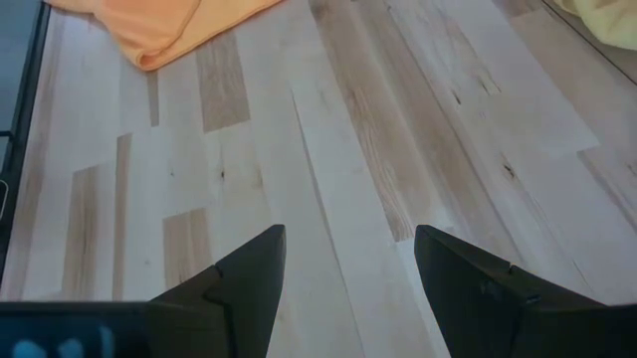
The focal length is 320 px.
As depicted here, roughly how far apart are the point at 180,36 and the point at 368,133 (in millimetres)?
242

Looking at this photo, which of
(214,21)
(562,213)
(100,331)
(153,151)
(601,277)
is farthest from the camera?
(214,21)

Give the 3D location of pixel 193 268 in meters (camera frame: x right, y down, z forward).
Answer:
(-0.098, 0.067, 0.249)

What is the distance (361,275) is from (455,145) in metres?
0.13

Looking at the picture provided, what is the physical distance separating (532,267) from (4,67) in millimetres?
576

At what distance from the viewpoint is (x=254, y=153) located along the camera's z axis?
11.22 inches

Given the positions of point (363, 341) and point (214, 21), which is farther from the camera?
point (214, 21)

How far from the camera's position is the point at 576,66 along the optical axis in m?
0.28

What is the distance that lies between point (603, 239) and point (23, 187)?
48.4cm

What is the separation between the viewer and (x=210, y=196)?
10.75 inches

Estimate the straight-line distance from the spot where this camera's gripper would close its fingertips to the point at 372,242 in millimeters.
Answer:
136

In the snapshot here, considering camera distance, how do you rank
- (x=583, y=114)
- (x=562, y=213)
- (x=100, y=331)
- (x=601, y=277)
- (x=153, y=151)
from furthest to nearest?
1. (x=153, y=151)
2. (x=583, y=114)
3. (x=562, y=213)
4. (x=601, y=277)
5. (x=100, y=331)

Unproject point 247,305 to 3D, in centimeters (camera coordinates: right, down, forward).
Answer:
(-1.5, 2.7, 6.8)

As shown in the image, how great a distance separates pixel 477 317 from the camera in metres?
0.07

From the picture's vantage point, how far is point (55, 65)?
1.216ft

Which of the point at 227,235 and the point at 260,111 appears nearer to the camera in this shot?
the point at 227,235

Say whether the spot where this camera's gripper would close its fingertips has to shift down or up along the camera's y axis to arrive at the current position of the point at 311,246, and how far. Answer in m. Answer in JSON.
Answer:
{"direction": "down", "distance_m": 0.031}

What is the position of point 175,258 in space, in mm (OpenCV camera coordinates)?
(-114, 61, 254)

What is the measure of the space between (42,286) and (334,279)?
0.779ft

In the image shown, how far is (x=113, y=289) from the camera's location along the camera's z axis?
0.25 meters

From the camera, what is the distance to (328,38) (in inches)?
13.03

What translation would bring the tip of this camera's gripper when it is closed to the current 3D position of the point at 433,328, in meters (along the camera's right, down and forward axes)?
(0.064, 0.078, 0.101)

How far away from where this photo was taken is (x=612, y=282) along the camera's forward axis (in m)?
0.21

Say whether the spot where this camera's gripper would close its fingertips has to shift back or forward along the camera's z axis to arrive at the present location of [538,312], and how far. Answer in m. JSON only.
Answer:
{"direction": "back", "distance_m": 0.055}

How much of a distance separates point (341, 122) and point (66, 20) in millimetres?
390

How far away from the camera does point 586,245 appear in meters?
0.22
